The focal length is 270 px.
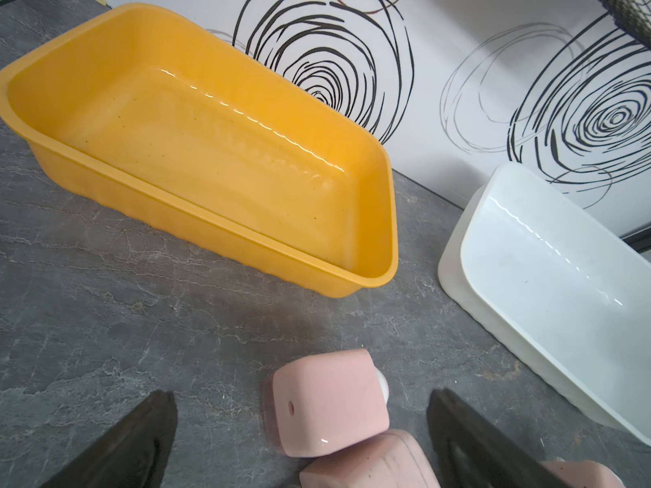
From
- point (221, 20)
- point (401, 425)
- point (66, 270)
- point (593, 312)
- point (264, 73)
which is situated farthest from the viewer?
point (593, 312)

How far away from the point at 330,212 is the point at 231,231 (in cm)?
19.0

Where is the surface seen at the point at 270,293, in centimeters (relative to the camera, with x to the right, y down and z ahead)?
(-5.8, 4.9, 27.7)

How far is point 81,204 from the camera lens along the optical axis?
0.223 meters

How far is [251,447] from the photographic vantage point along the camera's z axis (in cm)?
20.3

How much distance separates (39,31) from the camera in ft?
0.932

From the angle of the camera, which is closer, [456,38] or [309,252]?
[309,252]

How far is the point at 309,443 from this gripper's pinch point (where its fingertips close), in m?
0.090

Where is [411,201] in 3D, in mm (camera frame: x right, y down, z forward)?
(151, -71, 511)

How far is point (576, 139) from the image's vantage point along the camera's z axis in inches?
21.37

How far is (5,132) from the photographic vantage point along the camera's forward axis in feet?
0.712

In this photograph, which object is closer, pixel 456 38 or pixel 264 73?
pixel 264 73

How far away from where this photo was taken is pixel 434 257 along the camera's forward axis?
458 millimetres

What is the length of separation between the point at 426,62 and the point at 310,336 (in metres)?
0.440

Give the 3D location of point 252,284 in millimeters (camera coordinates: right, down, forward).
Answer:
(-77, 39, 273)

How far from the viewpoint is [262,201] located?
12.85 inches

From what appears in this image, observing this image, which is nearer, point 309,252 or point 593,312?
point 309,252

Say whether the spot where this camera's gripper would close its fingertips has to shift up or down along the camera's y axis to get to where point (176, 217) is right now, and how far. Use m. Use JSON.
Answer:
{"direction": "up", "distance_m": 0.071}

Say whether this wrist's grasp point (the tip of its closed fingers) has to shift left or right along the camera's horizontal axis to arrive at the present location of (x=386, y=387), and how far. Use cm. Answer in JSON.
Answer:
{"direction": "right", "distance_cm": 5.3}

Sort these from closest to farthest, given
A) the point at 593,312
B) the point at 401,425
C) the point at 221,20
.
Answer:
the point at 401,425, the point at 221,20, the point at 593,312

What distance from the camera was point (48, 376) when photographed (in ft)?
0.534

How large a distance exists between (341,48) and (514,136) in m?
0.352

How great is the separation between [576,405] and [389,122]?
1.660ft

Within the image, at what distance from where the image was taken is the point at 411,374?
0.320 metres

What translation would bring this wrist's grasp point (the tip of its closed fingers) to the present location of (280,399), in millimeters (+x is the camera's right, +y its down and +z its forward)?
(-24, 53, 96)

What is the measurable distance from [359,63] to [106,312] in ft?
1.558

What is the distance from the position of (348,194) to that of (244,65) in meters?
0.212
